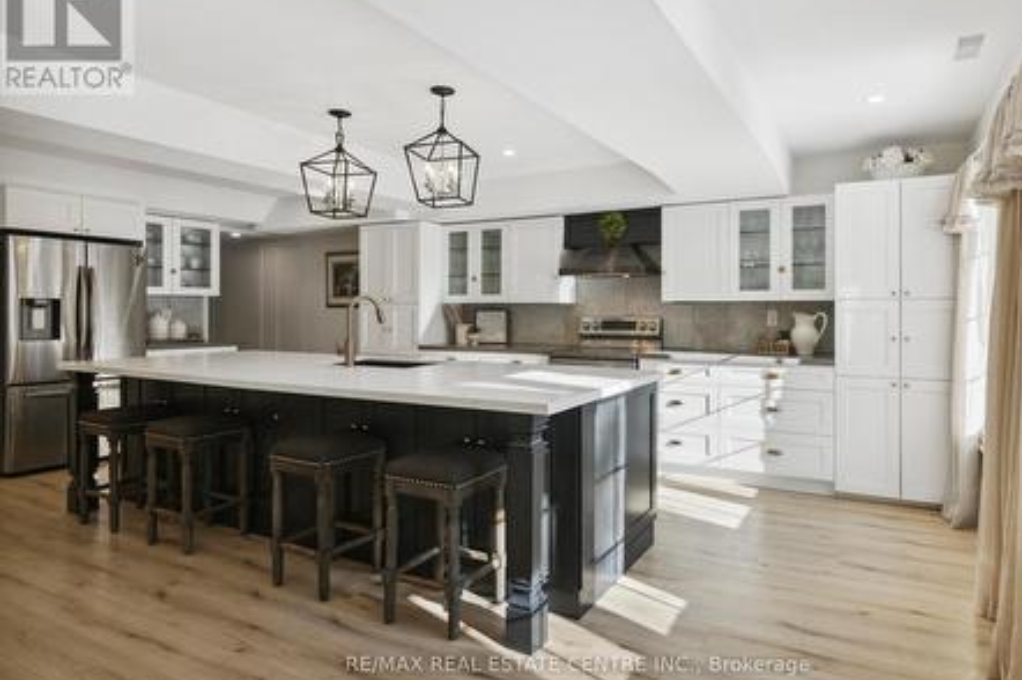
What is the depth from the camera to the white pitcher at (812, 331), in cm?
468.4
